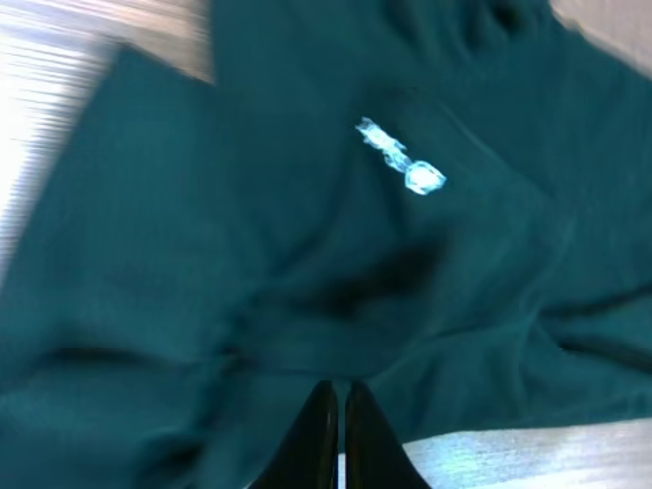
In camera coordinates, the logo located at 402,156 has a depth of 23.8 centimetres.
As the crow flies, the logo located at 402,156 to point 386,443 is 19.2 centimetres.
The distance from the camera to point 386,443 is 6.6 centimetres.
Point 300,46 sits 21.0 centimetres from the camera.
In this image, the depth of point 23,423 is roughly 18.7 centimetres.
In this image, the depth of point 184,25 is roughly 19.1 centimetres.
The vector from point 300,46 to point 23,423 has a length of 20.4 centimetres.
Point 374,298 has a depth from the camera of 24.5 centimetres.
